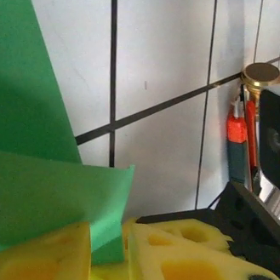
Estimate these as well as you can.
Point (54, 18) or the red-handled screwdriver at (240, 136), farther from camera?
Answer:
The red-handled screwdriver at (240, 136) is deeper.
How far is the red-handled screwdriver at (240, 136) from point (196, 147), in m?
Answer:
It comes to 0.058 m.
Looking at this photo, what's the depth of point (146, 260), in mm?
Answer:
It's about 72 mm away.
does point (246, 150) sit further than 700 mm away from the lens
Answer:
no
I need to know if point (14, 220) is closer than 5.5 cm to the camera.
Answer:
no
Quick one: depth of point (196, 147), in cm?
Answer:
Depth: 22.5 cm.
